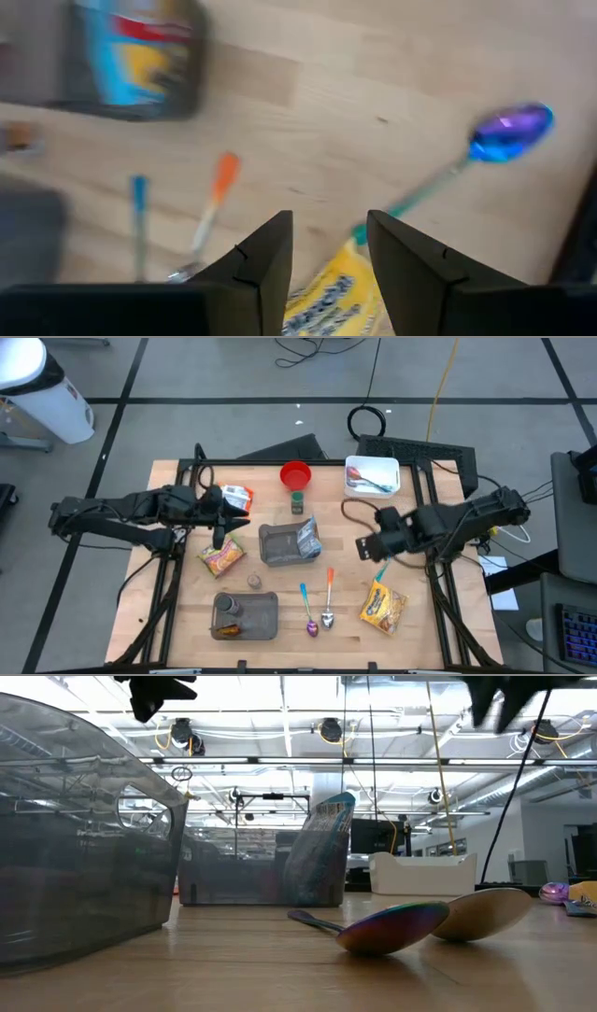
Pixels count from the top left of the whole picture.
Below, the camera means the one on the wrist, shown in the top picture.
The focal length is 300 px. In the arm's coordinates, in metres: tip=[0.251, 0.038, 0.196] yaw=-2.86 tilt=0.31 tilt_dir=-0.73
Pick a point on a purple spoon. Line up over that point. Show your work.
Purple spoon: pixel (505, 133)
Where the gripper would land: (344, 170)
Offset right in the image ≈ 0.145 m
Offset up in the image ≈ 0.038 m
Image right, in the arm's axes = (cos(yaw), sin(yaw)) = (cos(-2.86), sin(-2.86)) = (-0.961, -0.278)
Image up, in the arm's axes = (-sin(yaw), cos(yaw)) = (0.278, -0.961)
Move = offset right × image right + offset up × image up = 0.145 × (-0.961, -0.278) + 0.038 × (0.278, -0.961) = (-0.129, -0.077) m
New position = tip + move = (0.251, 0.038) + (-0.129, -0.077) = (0.122, -0.039) m
Distance to move = √((-0.129)² + (-0.077)²) = 0.150 m
Lined up already (within 0.02 m)? 0.150 ≥ 0.02, so no
